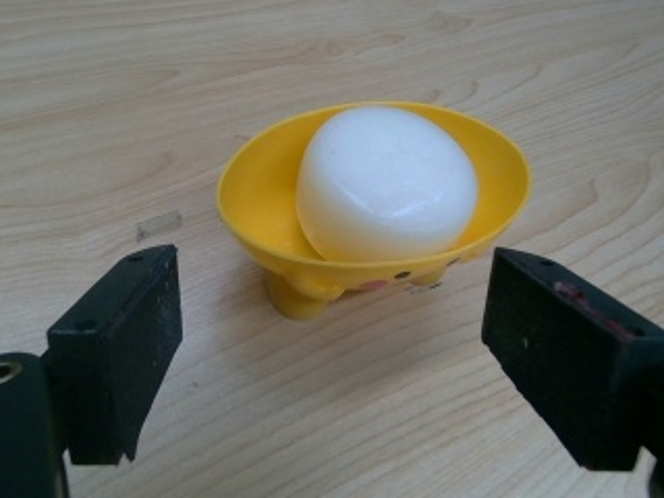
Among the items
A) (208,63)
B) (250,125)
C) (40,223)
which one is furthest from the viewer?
(208,63)

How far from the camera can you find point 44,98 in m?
0.223

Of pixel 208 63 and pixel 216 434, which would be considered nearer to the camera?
pixel 216 434

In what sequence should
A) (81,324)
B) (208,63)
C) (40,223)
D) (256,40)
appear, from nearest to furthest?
1. (81,324)
2. (40,223)
3. (208,63)
4. (256,40)

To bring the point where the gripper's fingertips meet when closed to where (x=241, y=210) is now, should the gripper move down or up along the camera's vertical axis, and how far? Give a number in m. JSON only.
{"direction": "up", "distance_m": 0.022}

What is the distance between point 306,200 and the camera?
6.40 inches

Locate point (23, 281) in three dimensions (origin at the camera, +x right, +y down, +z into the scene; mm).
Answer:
(-125, 13, 171)

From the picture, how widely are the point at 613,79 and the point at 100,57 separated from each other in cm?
35.5

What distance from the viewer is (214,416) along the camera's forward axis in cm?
16.4

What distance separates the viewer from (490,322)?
10.1 centimetres

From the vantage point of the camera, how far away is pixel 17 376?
0.059 m

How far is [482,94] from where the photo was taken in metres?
0.306

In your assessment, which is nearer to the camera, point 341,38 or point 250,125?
point 250,125

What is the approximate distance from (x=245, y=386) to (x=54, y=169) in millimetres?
138

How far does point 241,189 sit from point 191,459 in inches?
3.85

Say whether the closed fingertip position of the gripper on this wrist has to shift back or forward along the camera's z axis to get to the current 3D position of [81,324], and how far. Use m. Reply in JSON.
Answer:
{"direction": "back", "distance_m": 0.049}

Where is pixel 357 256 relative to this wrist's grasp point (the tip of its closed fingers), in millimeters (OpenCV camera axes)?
(10, -5, 44)

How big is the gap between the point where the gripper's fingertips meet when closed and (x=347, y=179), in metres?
0.052

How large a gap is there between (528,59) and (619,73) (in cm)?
7.4

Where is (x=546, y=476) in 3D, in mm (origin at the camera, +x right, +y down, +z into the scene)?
(83, 88, 183)

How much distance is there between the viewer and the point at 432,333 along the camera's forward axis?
0.669 ft

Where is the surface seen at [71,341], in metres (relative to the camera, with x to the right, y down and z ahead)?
(-0.038, 0.013, 0.062)

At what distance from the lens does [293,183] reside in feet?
0.604

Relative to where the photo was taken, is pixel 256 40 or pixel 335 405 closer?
pixel 335 405

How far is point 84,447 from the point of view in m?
0.066

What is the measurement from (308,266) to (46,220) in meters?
0.128

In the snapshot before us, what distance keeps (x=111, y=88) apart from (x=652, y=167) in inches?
13.05
